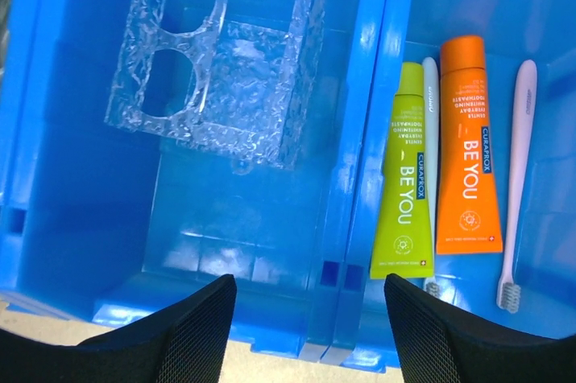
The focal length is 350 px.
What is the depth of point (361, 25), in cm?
15.2
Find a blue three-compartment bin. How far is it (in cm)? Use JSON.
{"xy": [101, 195], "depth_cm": 20.0}
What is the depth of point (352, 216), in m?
0.151
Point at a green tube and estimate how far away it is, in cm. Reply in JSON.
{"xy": [403, 252], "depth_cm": 24.6}
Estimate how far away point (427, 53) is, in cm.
25.1
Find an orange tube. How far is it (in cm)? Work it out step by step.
Location: (469, 226)
Endpoints: (469, 35), (469, 253)
Span in pixels = 253 - 35 = 218 px
Physical span: about 14.9 cm
Depth = focal length * physical span / span in pixels = 350 * 14.9 / 218 = 23.9 cm
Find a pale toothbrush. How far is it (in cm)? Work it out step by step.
Location: (526, 80)
Endpoints: (507, 309), (527, 60)
Span in pixels = sqrt((527 - 507)^2 + (309 - 60)^2) = 250 px
Physical span: about 18.1 cm
Depth = focal length * physical span / span in pixels = 350 * 18.1 / 250 = 25.3 cm
